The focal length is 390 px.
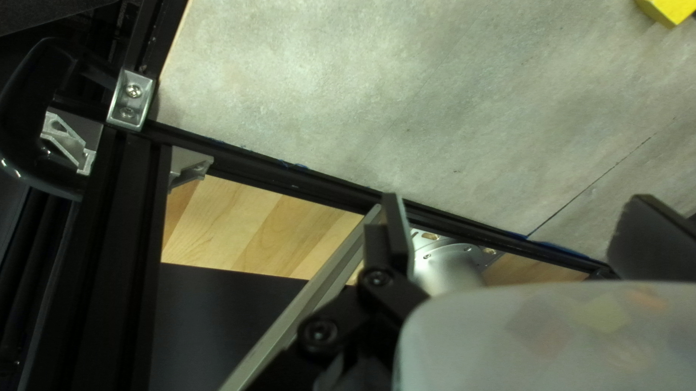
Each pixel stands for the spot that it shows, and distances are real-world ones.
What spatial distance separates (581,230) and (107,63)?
0.623 meters

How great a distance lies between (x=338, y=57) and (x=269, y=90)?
0.053m

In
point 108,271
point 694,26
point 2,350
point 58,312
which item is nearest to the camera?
point 58,312

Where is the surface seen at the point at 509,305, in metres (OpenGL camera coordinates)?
(0.032, -0.022, -0.076)

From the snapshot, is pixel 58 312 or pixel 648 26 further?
pixel 648 26

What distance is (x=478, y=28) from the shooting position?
279mm

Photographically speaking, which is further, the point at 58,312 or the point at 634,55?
the point at 634,55

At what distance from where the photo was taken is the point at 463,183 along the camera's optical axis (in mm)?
407

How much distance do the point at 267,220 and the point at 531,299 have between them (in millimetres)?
321

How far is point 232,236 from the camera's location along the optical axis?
38.0 centimetres

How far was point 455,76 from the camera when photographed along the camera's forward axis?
0.999 ft

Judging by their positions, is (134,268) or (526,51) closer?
(134,268)

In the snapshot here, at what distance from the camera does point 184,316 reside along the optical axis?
1.659 feet

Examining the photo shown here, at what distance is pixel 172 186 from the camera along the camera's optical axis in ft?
0.843

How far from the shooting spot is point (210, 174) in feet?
0.935

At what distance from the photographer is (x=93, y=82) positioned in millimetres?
358

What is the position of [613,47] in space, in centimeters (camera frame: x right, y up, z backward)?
(22.6, 12.6, -32.7)

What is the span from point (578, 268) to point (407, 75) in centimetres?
50.3

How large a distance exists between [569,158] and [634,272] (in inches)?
12.94

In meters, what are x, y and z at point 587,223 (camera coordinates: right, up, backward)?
(0.343, -0.039, -0.552)

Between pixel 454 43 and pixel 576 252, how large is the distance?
0.483 metres

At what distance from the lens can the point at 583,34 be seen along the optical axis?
0.308 m

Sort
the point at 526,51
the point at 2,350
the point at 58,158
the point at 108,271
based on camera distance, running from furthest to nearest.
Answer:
the point at 2,350 → the point at 526,51 → the point at 58,158 → the point at 108,271
